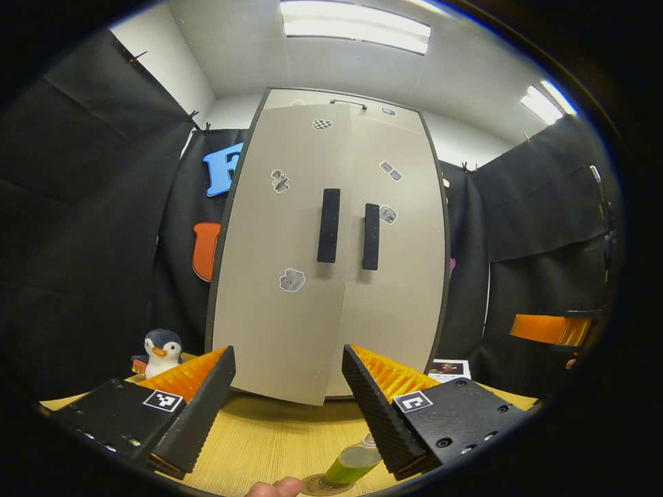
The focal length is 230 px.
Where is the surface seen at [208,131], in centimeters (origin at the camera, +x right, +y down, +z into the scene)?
(-72.0, -84.8, 103.7)

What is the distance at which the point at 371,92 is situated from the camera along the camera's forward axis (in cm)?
154.9

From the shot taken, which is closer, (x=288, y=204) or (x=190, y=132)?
(x=288, y=204)

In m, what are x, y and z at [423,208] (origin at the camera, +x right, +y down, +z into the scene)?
(0.230, -0.109, 0.503)

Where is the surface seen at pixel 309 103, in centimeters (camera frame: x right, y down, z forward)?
(-4.3, -50.4, 54.1)

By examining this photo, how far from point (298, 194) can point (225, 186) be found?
29.46 inches

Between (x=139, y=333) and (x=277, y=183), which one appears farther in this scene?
(x=139, y=333)

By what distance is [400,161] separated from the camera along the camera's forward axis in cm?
51.3

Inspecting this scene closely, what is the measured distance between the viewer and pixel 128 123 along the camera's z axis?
43.6 cm

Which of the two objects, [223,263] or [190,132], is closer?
[223,263]

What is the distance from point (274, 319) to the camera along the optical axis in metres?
0.38

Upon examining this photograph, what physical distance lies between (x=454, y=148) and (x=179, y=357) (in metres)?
2.19

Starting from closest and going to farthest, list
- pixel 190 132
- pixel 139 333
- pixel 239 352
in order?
pixel 239 352 < pixel 139 333 < pixel 190 132

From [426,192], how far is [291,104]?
1.598 ft

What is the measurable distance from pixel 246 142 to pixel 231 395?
0.82m

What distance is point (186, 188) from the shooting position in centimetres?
90.3

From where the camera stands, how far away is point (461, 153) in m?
1.44

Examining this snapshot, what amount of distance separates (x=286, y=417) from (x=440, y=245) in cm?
63.6

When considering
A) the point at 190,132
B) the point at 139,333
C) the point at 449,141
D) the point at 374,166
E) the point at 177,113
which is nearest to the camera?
the point at 374,166

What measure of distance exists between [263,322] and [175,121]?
1207 millimetres

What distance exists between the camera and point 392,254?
0.47 m

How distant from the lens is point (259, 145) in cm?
46.9

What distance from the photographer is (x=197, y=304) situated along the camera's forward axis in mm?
822
